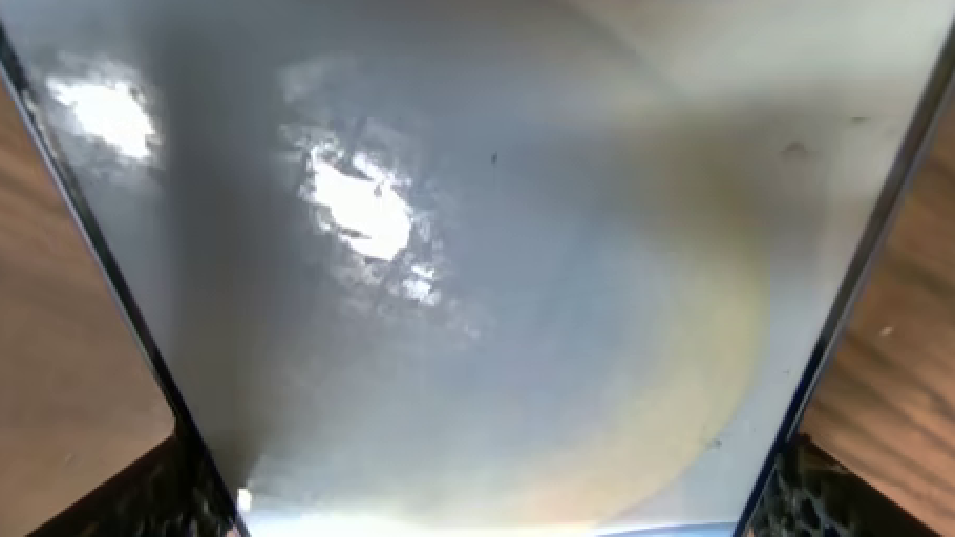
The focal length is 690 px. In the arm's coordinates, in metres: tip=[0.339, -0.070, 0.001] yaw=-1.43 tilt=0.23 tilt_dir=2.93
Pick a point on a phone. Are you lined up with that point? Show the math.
Phone: pixel (481, 108)
Where the gripper would land: (499, 437)
Offset right in the image: about -0.002 m
Offset up in the image: about 0.051 m
Image right, in the arm's axes = (cos(yaw), sin(yaw)) = (cos(-1.43), sin(-1.43)) = (0.140, -0.990)
Image up, in the arm's axes = (-sin(yaw), cos(yaw)) = (0.990, 0.140)
Move = offset right * image right + offset up * image up = -0.002 * (0.140, -0.990) + 0.051 * (0.990, 0.140) = (0.050, 0.009) m
New position = tip + move = (0.339, -0.070) + (0.050, 0.009) = (0.389, -0.061) m
Distance to move = sqrt(0.050^2 + 0.009^2) = 0.051 m
Lined up (within 0.02 m)? 0.051 >= 0.02, so no
